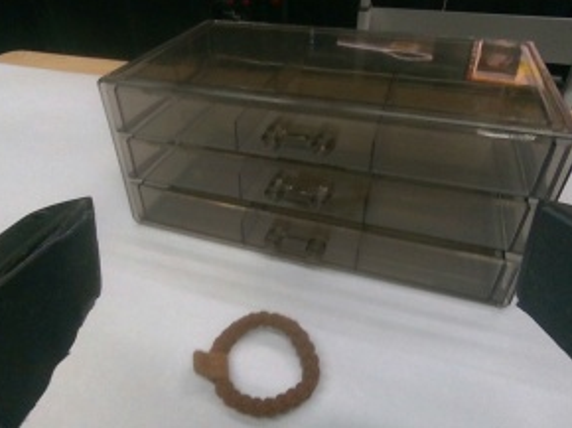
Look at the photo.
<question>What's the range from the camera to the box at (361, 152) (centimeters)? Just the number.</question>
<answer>20.7</answer>
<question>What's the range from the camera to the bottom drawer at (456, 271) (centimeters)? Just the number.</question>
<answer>22.5</answer>
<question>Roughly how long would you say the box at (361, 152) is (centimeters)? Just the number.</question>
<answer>23.1</answer>
